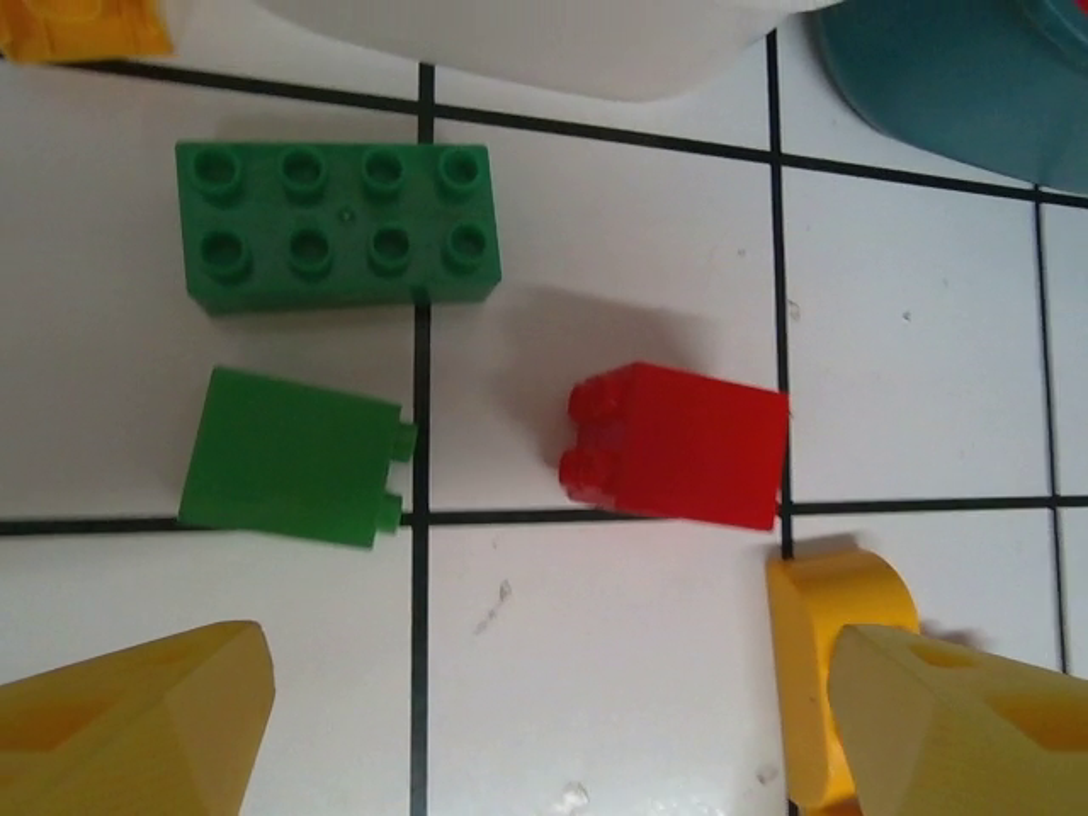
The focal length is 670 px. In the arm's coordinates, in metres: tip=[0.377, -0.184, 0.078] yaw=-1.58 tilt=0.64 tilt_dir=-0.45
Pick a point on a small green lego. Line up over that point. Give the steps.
Small green lego: pixel (293, 456)
Going straight down, the gripper lands at: (459, 585)
Offset right in the image ≈ -0.037 m
Offset up in the image ≈ 0.030 m
Image right, in the arm's axes = (cos(yaw), sin(yaw)) = (cos(-1.58), sin(-1.58)) = (-0.009, -1.000)
Image up, in the arm's axes = (-sin(yaw), cos(yaw)) = (1.000, -0.009)
Move = offset right * image right + offset up * image up = -0.037 * (-0.009, -1.000) + 0.030 * (1.000, -0.009) = (0.030, 0.037) m
Target = tip + move = (0.377, -0.184) + (0.030, 0.037) = (0.407, -0.147) m
Length of the move = sqrt(0.030^2 + 0.037^2) = 0.048 m
Lined up before moving (within 0.02 m)? 0.048 >= 0.02, so no
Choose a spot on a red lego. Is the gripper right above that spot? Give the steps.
Red lego: pixel (680, 446)
Going straight down, the gripper lands at: (459, 585)
Offset right in the image ≈ 0.041 m
Offset up in the image ≈ 0.032 m
Image right, in the arm's axes = (cos(yaw), sin(yaw)) = (cos(-1.58), sin(-1.58)) = (-0.009, -1.000)
Image up, in the arm's axes = (-sin(yaw), cos(yaw)) = (1.000, -0.009)
Move = offset right * image right + offset up * image up = 0.041 * (-0.009, -1.000) + 0.032 * (1.000, -0.009) = (0.032, -0.041) m
Target = tip + move = (0.377, -0.184) + (0.032, -0.041) = (0.409, -0.225) m
Length of the move = sqrt(0.032^2 + (-0.041)^2) = 0.052 m
Lined up (within 0.02 m)? 0.052 >= 0.02, so no
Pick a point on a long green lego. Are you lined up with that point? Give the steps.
Long green lego: pixel (335, 225)
Going straight down, the gripper lands at: (459, 585)
Offset right in the image ≈ -0.031 m
Offset up in the image ≈ 0.078 m
Image right, in the arm's axes = (cos(yaw), sin(yaw)) = (cos(-1.58), sin(-1.58)) = (-0.009, -1.000)
Image up, in the arm's axes = (-sin(yaw), cos(yaw)) = (1.000, -0.009)
Move = offset right * image right + offset up * image up = -0.031 * (-0.009, -1.000) + 0.078 * (1.000, -0.009) = (0.078, 0.030) m
Target = tip + move = (0.377, -0.184) + (0.078, 0.030) = (0.455, -0.154) m
Length of the move = sqrt(0.078^2 + 0.030^2) = 0.084 m
Lined up (within 0.02 m)? 0.084 >= 0.02, so no
